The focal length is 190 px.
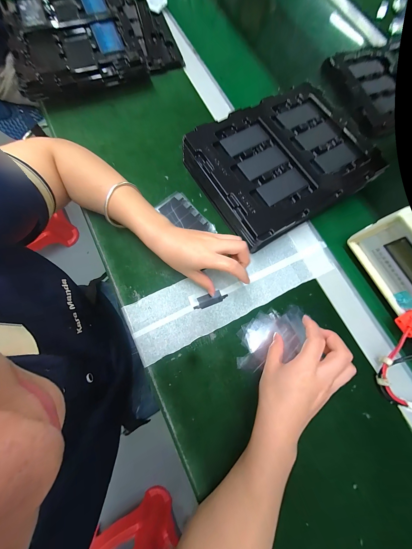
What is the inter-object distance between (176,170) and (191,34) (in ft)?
2.289

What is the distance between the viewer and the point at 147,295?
0.955ft

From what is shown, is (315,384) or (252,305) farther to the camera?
(252,305)

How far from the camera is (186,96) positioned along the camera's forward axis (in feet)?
1.400

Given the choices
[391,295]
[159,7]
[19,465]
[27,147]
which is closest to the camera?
[19,465]

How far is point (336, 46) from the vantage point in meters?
0.441

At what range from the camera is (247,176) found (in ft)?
0.971

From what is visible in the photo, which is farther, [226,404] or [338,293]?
[338,293]

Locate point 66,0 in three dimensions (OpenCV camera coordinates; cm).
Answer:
(-29.4, -57.7, 38.8)

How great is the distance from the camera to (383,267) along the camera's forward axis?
0.954ft

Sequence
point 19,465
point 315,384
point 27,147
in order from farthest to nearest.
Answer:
point 27,147
point 315,384
point 19,465

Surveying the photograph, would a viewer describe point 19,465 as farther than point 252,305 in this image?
No

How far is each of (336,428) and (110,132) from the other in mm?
670

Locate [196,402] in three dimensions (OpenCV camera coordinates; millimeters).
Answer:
(-14, 176, 261)

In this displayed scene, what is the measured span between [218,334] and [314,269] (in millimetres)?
192

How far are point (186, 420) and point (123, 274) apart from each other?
22.7cm

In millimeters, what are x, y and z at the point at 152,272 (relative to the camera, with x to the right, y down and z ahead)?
(-86, -4, 301)

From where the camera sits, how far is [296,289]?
12.16 inches

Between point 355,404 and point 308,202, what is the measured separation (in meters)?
0.301

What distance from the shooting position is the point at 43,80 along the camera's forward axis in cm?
31.7

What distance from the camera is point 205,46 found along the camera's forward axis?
703 mm

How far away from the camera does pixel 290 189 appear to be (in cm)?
29.3

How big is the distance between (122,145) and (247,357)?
504 mm
